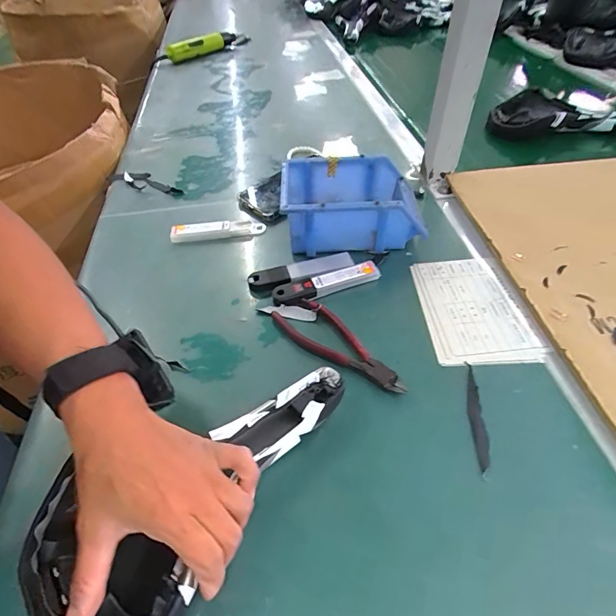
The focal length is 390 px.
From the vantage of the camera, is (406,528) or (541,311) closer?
(406,528)

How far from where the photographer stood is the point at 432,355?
39.5cm

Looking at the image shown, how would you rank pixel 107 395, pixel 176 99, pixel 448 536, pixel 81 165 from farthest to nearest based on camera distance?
1. pixel 176 99
2. pixel 81 165
3. pixel 448 536
4. pixel 107 395

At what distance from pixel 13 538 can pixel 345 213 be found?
16.86 inches

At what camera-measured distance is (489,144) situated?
2.322 ft

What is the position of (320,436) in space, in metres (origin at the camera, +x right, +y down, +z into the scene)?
(0.011, 0.115, 0.344)

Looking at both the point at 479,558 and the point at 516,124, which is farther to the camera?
the point at 516,124

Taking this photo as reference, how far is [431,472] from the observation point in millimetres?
322

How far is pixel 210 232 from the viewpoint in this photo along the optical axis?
0.524 metres

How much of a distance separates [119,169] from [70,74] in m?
0.531

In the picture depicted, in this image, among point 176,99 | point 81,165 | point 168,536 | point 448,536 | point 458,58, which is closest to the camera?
point 168,536

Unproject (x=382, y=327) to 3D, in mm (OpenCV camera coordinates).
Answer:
(82, 21, 421)

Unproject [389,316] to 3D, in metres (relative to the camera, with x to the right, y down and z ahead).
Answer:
(0.091, 0.009, 0.431)

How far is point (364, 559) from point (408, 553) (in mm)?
33

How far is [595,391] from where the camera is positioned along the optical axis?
13.66 inches

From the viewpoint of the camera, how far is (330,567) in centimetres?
28.6

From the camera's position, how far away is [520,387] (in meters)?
0.364

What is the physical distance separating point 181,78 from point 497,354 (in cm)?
102.2

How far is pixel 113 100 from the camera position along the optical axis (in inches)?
31.27

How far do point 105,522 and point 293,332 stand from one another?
0.769 ft

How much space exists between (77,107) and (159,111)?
0.262 meters

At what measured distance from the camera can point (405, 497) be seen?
1.024 ft

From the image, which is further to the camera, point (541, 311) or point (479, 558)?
point (541, 311)
